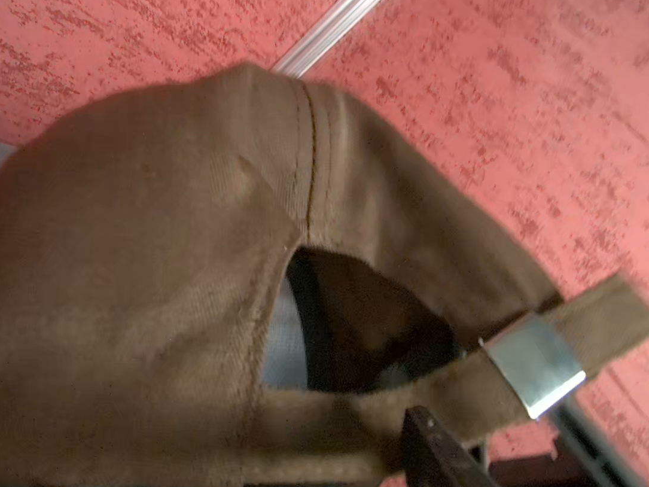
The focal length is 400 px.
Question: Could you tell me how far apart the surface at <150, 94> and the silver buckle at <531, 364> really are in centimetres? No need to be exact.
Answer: 12 centimeters

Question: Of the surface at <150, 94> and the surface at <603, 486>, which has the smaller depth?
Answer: the surface at <150, 94>

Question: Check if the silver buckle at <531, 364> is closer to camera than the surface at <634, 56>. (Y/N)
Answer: Y

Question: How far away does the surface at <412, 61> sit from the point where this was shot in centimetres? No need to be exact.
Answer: 64 centimeters

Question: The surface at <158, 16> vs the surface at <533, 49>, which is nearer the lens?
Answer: the surface at <158, 16>

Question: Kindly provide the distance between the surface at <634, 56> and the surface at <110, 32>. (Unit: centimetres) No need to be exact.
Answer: 66 centimeters

